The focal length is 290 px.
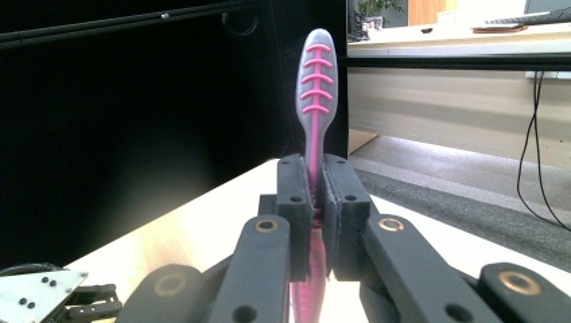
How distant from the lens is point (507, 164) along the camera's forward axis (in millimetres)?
1591

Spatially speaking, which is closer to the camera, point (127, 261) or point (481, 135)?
point (127, 261)

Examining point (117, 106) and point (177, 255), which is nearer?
point (177, 255)

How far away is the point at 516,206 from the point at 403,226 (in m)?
1.653

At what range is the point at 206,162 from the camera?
1350mm

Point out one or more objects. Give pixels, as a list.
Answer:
- toothbrush (314, 86)

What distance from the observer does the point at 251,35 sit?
136.1 centimetres

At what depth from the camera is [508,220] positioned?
130.0 centimetres

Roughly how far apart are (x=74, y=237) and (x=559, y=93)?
185.0cm

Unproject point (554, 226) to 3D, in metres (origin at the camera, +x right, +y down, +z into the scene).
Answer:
(1.133, 0.277, 1.225)

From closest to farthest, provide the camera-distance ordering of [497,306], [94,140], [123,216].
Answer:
[497,306], [94,140], [123,216]

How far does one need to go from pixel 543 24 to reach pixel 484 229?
851 millimetres

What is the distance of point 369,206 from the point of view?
77 mm

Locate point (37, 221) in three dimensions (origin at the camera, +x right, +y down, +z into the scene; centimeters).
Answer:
(-84.1, 20.5, 98.5)

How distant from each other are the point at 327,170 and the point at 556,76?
54.10 inches

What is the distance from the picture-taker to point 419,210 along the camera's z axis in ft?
4.826

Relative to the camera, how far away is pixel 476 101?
1.261 metres

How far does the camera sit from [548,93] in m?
1.074
